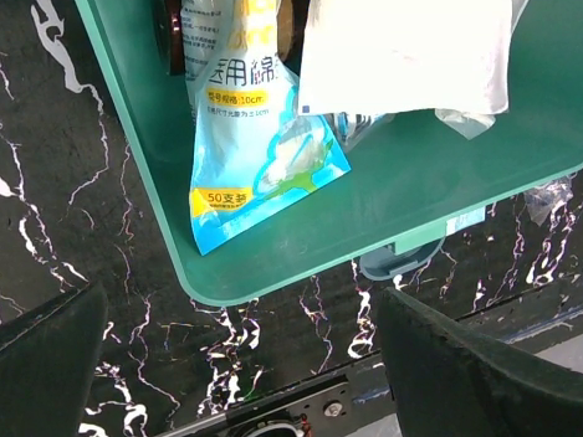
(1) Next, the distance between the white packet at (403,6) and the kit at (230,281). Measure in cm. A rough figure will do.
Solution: 13 centimeters
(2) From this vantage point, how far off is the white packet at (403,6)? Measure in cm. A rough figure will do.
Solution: 20 centimeters
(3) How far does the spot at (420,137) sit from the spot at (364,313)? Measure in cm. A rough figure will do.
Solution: 22 centimeters
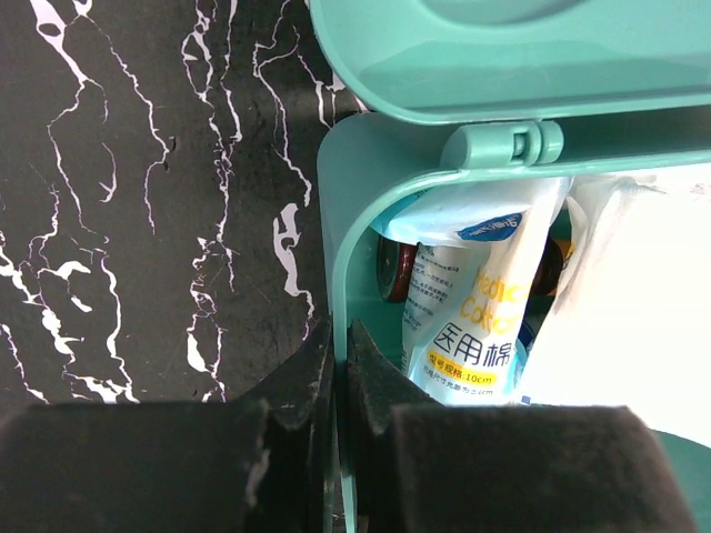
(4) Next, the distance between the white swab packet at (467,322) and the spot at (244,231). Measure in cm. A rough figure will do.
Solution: 12 centimeters
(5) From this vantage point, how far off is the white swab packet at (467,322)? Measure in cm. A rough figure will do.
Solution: 16 centimeters
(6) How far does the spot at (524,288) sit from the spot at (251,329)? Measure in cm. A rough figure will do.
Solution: 15 centimeters
